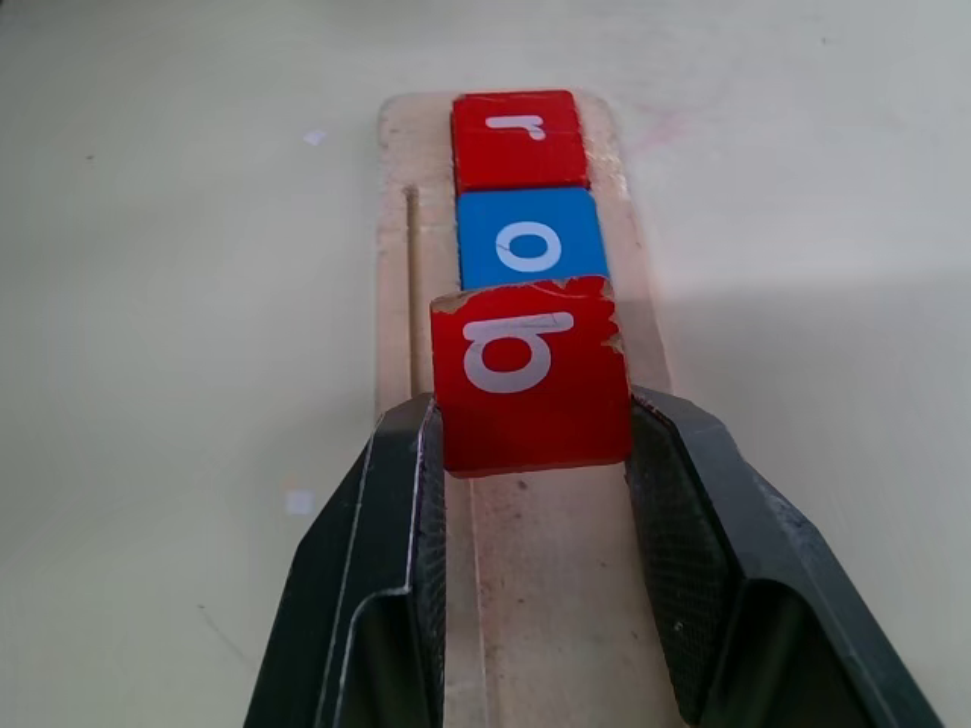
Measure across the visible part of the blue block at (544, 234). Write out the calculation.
Physical size ≈ 3.0 cm
Edges: (459, 242), (598, 229)
Size in pixels = √((598 - 459)² + (242 - 229)²) = 140 px
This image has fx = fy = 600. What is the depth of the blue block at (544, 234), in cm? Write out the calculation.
Depth = focal length × physical size / size in pixels = 600 × 3.0 / 140 = 12.9 cm
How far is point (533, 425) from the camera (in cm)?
9.2
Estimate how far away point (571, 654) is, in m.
0.095
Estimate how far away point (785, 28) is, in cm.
16.9
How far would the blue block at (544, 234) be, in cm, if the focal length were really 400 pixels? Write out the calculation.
Depth = focal length × physical size / size in pixels = 400 × 3.0 / 140 = 8.6 cm
